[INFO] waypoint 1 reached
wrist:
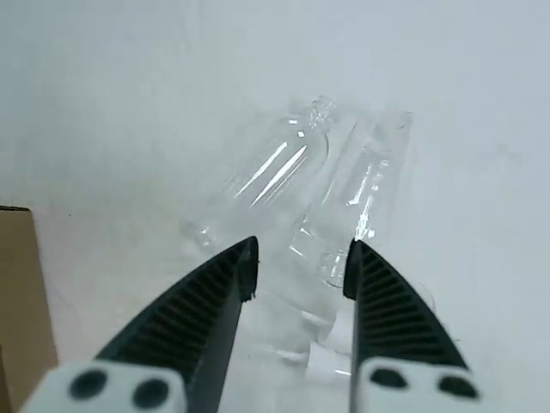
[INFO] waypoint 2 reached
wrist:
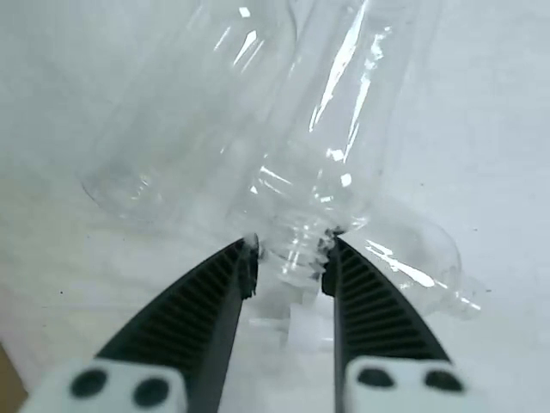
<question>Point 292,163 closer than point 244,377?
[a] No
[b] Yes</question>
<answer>b</answer>
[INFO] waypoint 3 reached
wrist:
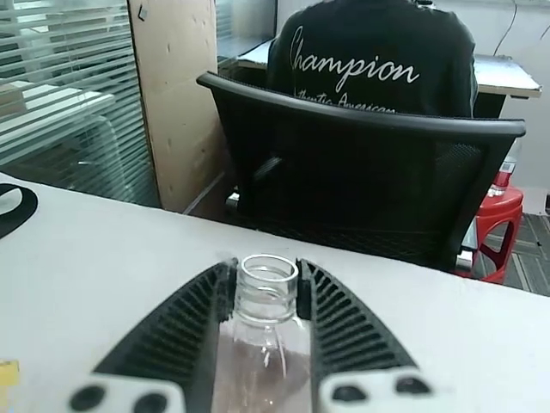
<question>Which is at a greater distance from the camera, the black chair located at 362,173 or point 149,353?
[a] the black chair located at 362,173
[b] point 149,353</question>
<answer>a</answer>
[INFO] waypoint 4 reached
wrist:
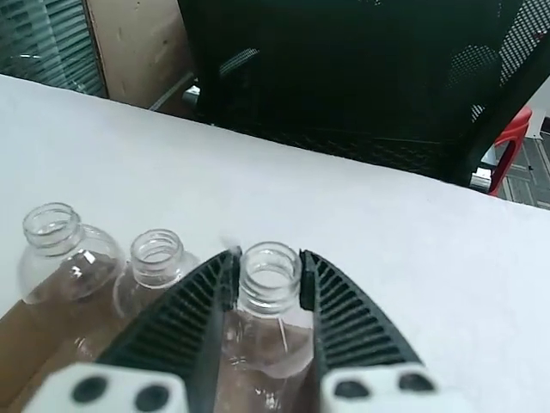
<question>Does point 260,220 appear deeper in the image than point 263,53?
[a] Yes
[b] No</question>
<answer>b</answer>
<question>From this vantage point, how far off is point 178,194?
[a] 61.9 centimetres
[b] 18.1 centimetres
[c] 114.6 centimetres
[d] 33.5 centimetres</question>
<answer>d</answer>
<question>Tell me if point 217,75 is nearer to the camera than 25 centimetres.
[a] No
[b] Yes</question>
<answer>a</answer>
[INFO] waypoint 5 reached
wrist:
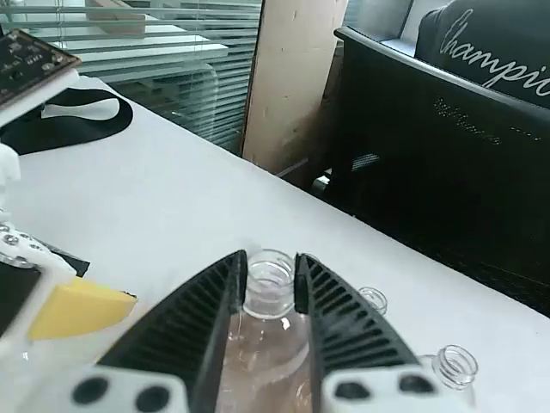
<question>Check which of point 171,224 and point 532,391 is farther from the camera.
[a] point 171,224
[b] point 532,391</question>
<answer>a</answer>
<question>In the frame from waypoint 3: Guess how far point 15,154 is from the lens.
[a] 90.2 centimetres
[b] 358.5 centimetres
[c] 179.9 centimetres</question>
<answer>a</answer>
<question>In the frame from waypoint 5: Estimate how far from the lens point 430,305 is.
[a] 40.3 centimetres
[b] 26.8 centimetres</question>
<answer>a</answer>
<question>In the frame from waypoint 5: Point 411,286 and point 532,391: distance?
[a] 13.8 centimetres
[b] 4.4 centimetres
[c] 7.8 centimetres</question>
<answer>a</answer>
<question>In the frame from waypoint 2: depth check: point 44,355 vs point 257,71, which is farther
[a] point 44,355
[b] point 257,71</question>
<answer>a</answer>
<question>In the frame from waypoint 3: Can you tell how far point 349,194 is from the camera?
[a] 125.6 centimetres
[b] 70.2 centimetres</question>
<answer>b</answer>
